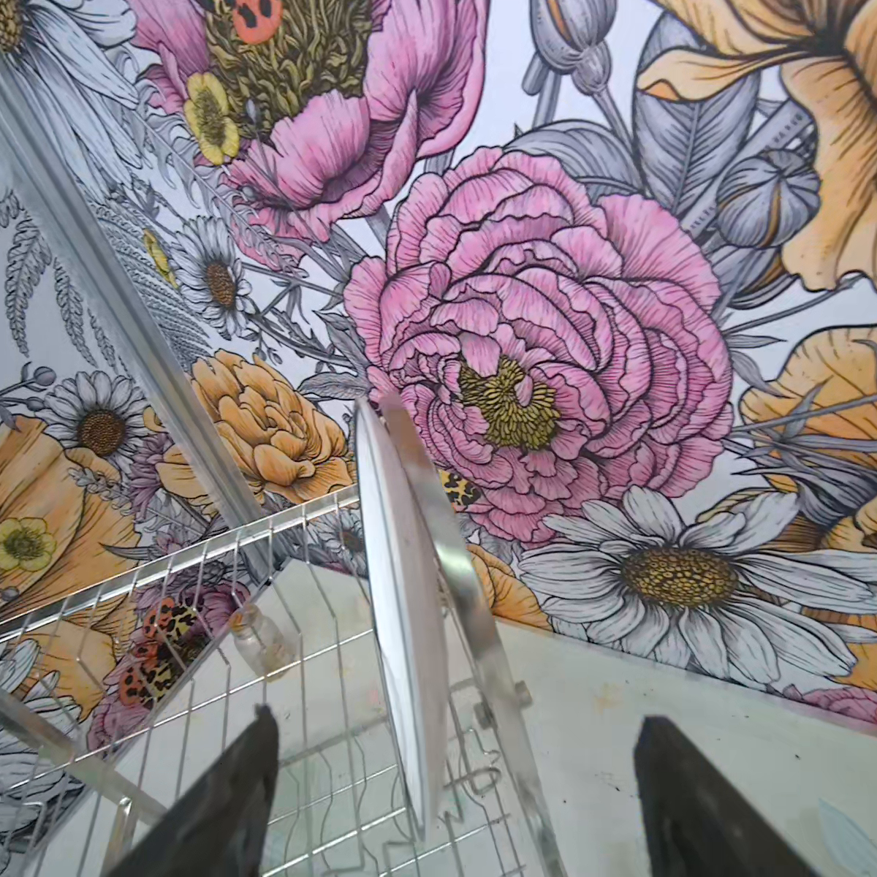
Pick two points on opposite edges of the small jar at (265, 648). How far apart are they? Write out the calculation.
Real size ≈ 9.8 cm
Edge pixels: (237, 611), (283, 672)
Apparent size = √((283 - 237)² + (672 - 611)²) = 76 px
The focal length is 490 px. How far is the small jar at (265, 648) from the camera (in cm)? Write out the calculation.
Depth = focal length × real size / apparent size = 490 × 9.8 / 76 = 63.2 cm
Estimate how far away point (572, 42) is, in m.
0.279
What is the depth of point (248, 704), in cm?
61.2
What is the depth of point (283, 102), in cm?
37.7
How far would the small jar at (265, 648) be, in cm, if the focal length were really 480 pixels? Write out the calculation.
Depth = focal length × real size / apparent size = 480 × 9.8 / 76 = 61.9 cm
